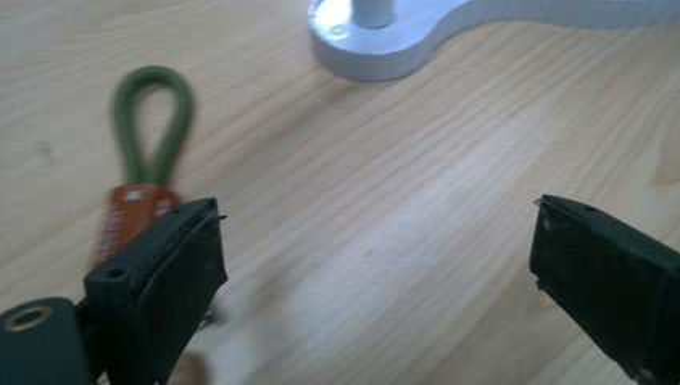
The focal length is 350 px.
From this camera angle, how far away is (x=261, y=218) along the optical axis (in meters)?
0.131

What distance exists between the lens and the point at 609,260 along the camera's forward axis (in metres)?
0.069

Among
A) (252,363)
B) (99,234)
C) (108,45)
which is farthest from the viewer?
(108,45)

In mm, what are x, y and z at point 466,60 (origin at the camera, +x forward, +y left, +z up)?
(160, -58, 61)

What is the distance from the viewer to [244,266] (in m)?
0.124

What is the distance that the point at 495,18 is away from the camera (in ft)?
0.554

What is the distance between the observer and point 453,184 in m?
0.133

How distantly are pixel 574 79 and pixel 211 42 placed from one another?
0.170 metres

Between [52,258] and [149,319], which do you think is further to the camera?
[52,258]

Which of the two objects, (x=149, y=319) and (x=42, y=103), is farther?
(x=42, y=103)

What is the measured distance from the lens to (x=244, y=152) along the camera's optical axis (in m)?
0.145

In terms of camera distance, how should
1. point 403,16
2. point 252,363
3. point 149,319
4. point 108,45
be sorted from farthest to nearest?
point 108,45 > point 403,16 > point 252,363 > point 149,319

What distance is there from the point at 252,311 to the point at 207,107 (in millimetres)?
92

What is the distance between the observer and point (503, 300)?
11.4 cm

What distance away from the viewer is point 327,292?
11.8 centimetres

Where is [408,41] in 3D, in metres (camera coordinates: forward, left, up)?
(0.147, -0.029, 0.064)

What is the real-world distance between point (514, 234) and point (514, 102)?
60 mm

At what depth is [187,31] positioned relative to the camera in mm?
178

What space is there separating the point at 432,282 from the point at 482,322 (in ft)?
0.064

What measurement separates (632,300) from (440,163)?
0.263ft

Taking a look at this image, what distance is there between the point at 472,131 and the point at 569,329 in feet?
0.256

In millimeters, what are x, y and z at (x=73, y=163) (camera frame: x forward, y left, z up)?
(147, 113, 12)

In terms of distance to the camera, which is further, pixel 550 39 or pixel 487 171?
pixel 550 39
